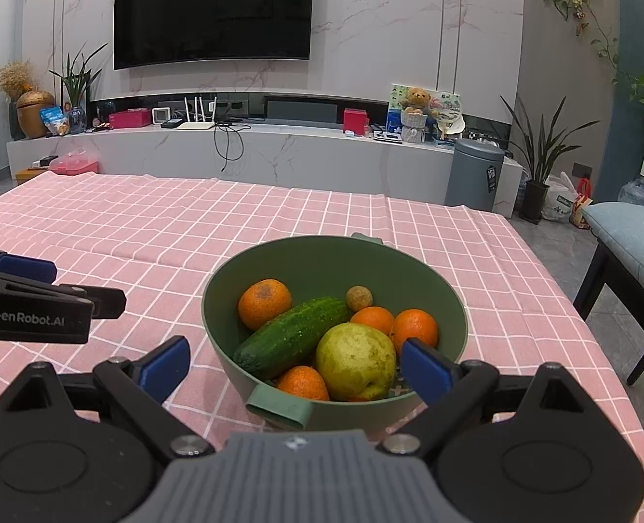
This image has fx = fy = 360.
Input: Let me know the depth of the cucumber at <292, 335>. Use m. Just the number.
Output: 0.246
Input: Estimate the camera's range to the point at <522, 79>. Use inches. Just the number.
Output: 63.1
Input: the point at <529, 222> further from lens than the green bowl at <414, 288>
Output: yes
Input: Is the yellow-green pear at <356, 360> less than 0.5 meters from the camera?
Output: yes
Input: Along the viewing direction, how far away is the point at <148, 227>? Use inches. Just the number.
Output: 19.9
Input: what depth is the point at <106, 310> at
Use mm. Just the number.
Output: 174
